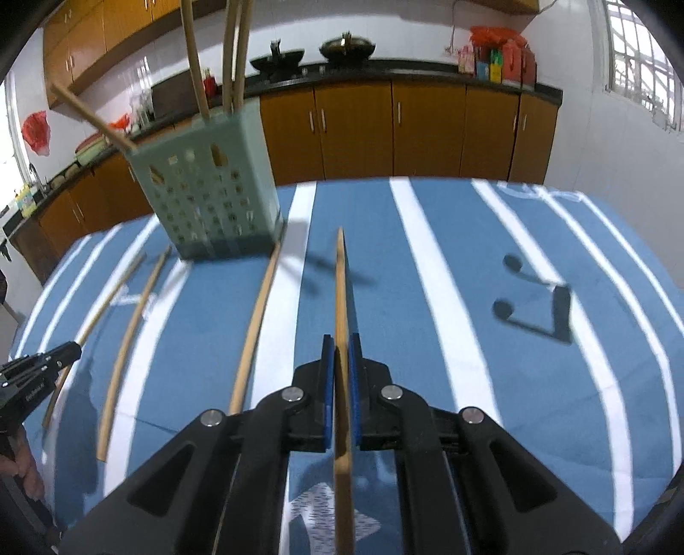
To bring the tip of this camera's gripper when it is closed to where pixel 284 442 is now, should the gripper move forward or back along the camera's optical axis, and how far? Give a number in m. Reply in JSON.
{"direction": "back", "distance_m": 0.074}

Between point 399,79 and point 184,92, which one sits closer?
point 399,79

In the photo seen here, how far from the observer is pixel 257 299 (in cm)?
22.0

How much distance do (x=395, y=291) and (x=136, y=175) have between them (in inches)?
10.60

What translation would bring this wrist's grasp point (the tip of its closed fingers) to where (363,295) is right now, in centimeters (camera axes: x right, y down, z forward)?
(1.7, -2.3, 8.4)

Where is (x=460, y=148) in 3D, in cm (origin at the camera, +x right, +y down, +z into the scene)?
(68.9, -74.6, 126.6)

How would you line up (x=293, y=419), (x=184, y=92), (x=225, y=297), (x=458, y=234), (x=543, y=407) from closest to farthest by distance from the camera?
(x=293, y=419)
(x=543, y=407)
(x=225, y=297)
(x=458, y=234)
(x=184, y=92)

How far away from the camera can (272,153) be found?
123.9 cm

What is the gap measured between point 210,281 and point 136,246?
0.671 ft

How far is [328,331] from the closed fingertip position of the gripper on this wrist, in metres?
0.063

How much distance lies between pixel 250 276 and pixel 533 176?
1956 mm

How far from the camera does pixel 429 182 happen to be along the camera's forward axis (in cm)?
35.1

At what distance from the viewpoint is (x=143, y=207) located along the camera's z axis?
51.93 inches

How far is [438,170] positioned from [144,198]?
1.834 metres

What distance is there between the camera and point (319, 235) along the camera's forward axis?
27.7 cm

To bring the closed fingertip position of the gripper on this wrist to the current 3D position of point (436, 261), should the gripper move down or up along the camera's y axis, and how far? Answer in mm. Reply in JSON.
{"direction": "up", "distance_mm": 53}

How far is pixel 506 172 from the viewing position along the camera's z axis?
1.359 metres

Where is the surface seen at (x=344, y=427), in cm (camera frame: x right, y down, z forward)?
(0.2, 6.5, 10.1)

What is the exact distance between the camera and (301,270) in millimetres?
240

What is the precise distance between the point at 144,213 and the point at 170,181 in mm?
1660

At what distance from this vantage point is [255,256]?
0.262 metres

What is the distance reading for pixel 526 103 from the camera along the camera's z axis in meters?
1.004

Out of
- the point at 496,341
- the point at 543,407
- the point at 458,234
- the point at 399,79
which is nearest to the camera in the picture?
the point at 543,407

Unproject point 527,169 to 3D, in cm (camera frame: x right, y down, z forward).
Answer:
(126.1, -73.6, 133.3)

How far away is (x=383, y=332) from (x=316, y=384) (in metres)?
0.115

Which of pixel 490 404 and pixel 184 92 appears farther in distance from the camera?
pixel 184 92

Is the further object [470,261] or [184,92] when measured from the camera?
[184,92]
